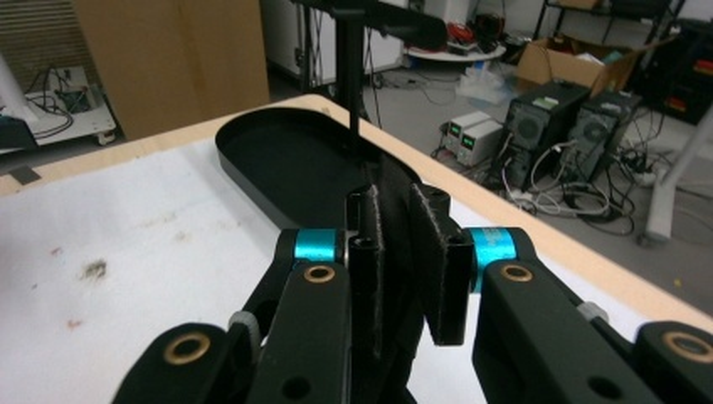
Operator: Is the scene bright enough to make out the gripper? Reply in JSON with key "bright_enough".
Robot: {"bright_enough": true}
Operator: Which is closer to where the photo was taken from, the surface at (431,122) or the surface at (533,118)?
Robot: surface at (533,118)
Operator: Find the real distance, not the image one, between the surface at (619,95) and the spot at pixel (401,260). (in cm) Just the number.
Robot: 191
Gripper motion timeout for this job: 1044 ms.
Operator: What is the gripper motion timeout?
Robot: 1044 ms
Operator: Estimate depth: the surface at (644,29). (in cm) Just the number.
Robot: 247
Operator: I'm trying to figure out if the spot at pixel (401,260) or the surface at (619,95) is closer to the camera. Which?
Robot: spot at pixel (401,260)
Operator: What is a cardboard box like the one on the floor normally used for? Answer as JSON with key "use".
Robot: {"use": "storing or carrying things"}
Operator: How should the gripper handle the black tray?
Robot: Grip it gently by its raised rim and keep it level when lifting.
